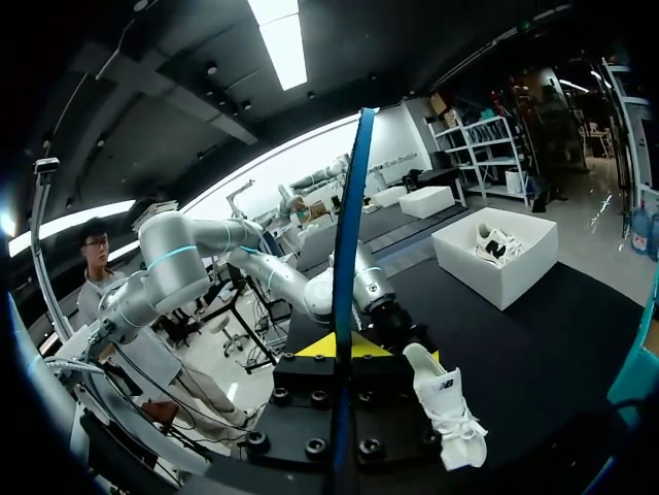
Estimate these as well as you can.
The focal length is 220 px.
nearest to cam (the shoe at pixel (445, 407)|pixel (471, 409)) - The shoe at pixel (445, 407)
sensor-to-pixel (403, 243) distance - 1.20 meters
pixel (185, 117) depth from viewpoint - 2.20 meters
the shoe at pixel (445, 407) to pixel (403, 243) dist - 1.02 meters
distance from pixel (214, 196) to pixel (235, 286) - 3.58 meters
more distant of pixel (264, 323) / pixel (214, 196) - Pixel (214, 196)
